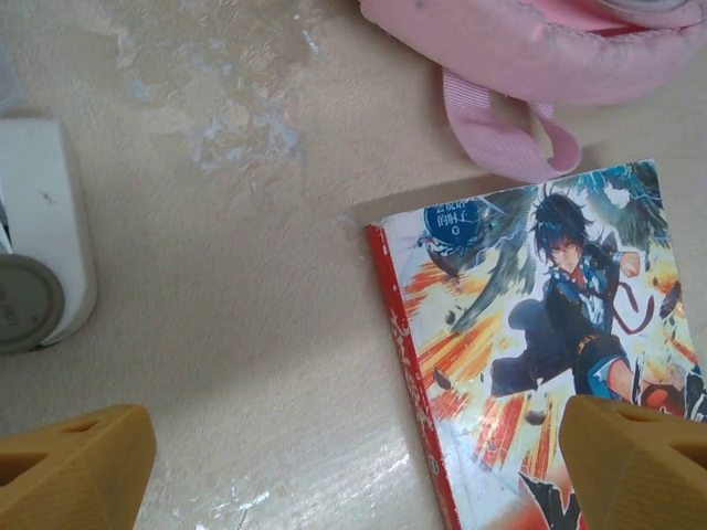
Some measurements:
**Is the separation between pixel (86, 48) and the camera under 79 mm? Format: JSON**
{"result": false}

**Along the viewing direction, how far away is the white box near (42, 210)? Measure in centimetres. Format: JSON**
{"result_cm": 11.7}

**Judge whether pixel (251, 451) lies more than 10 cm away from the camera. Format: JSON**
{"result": true}

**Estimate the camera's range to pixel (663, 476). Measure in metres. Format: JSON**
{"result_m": 0.065}

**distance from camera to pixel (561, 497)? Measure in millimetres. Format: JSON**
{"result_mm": 181}

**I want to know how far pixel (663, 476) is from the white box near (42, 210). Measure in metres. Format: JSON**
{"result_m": 0.149}

